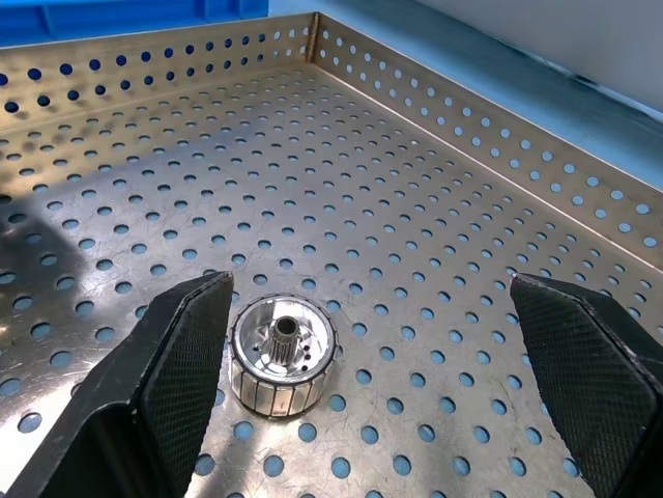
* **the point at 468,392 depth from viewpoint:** 16.2 centimetres
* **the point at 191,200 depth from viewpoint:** 20.5 centimetres
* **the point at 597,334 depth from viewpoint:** 6.9 centimetres
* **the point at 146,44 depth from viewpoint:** 23.9 centimetres
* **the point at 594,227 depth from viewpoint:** 25.2 centimetres
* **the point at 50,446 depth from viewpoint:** 5.1 centimetres
